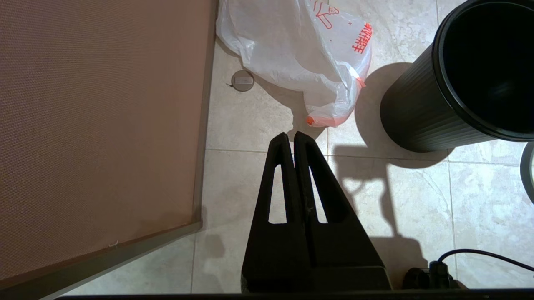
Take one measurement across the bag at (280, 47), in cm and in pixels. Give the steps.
True size ≈ 39.1 cm
Edges: (217, 19), (363, 84)
Apparent size = sqrt((363 - 217)^2 + (84 - 19)^2) = 160 px
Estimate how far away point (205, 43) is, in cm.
64.5
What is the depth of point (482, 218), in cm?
63.6
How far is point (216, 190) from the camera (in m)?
0.65
